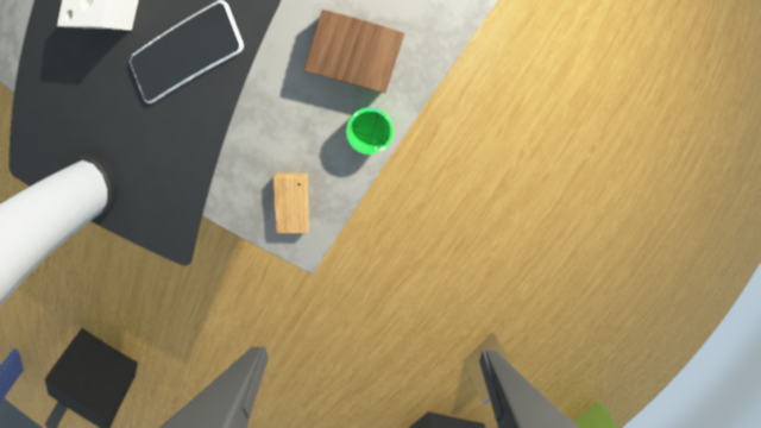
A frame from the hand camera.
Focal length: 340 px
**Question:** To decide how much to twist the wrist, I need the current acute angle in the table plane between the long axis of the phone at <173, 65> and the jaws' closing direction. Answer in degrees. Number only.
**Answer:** 21

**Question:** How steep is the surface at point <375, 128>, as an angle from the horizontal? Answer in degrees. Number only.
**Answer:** 0

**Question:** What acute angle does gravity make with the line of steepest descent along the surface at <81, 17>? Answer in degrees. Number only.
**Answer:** 90

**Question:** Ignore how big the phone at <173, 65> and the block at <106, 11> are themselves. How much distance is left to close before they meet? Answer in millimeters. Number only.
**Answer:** 33

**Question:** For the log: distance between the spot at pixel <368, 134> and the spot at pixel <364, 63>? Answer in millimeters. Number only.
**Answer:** 85

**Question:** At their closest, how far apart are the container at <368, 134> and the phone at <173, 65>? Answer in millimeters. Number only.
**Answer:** 147

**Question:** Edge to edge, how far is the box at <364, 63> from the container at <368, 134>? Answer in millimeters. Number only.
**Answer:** 18

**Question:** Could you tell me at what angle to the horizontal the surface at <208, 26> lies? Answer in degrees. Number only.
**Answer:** 0

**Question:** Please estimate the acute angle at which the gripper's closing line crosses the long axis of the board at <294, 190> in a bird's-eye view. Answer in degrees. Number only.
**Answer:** 88

